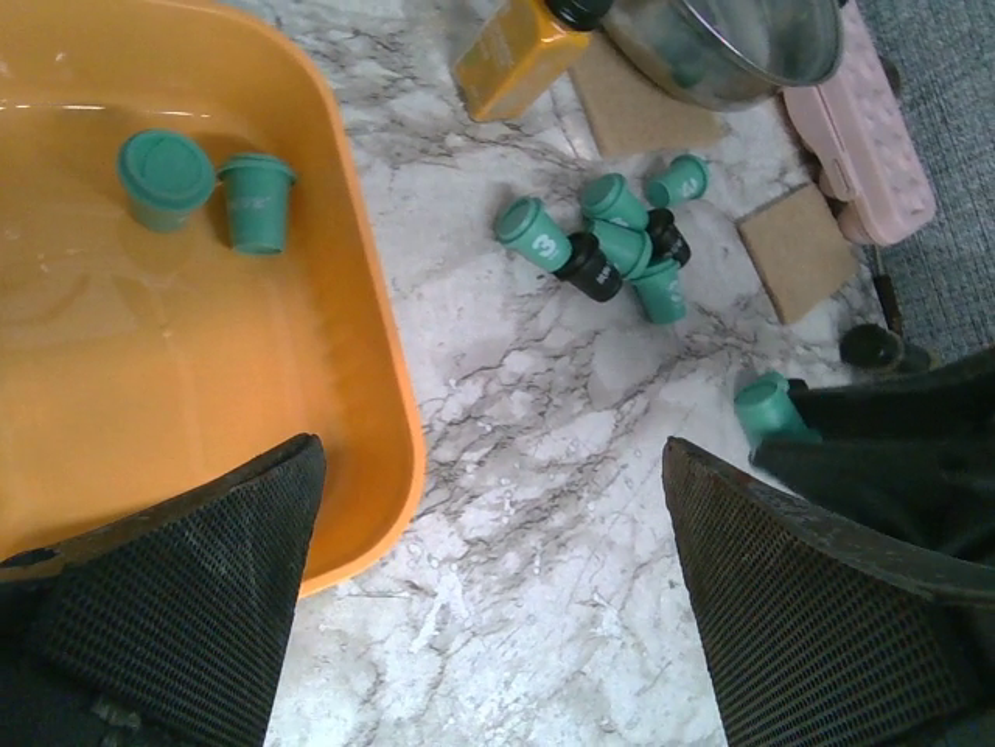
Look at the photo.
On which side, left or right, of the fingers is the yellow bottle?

right

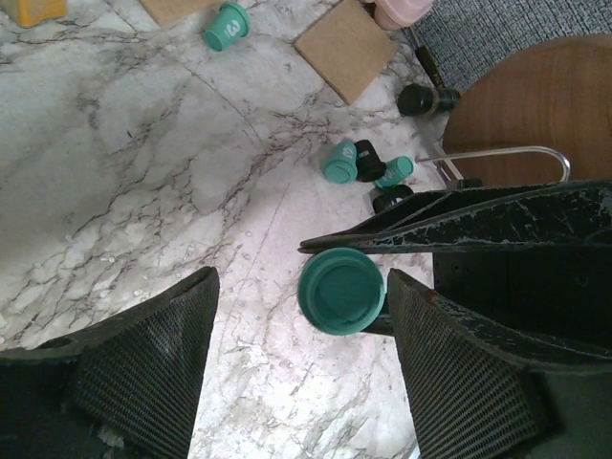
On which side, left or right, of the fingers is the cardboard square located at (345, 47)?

right

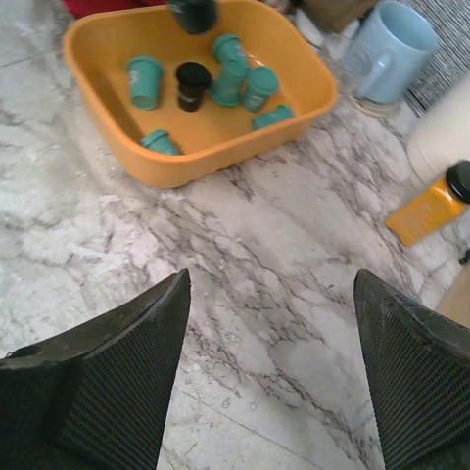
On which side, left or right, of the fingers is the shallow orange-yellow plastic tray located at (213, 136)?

left

